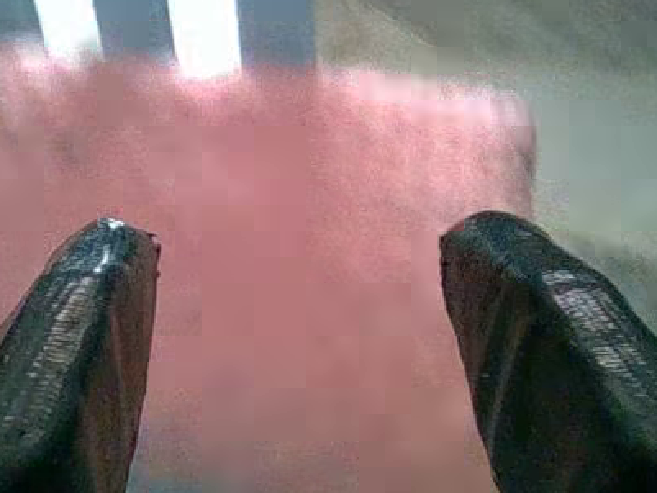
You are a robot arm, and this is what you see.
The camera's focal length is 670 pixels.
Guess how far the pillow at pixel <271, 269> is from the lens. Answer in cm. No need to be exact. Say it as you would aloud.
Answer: twenty-nine centimetres
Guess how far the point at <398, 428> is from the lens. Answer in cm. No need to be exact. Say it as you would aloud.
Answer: twenty-six centimetres
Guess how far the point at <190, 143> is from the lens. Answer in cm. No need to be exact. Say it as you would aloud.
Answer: thirty-four centimetres
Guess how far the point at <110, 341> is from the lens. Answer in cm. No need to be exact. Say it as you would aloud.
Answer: seven centimetres
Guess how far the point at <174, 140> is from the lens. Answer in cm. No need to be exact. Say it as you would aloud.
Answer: thirty-four centimetres
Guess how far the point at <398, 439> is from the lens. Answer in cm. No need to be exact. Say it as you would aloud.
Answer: twenty-five centimetres
